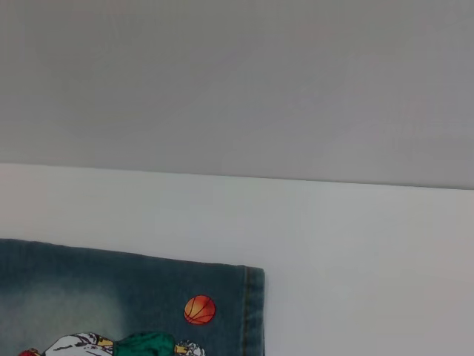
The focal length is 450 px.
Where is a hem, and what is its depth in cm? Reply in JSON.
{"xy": [253, 312], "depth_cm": 37.9}
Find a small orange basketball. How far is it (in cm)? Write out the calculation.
Pixel: (201, 308)
Edge pixels: (184, 310), (215, 310)
Span in pixels = 215 - 184 = 31 px
Physical span ≈ 2.7 cm
Distance from the camera = focal length * physical span / span in pixels = 450 * 2.7 / 31 = 39.2 cm
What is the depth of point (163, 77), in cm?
42.6
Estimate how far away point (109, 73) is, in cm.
42.9
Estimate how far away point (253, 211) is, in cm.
47.0
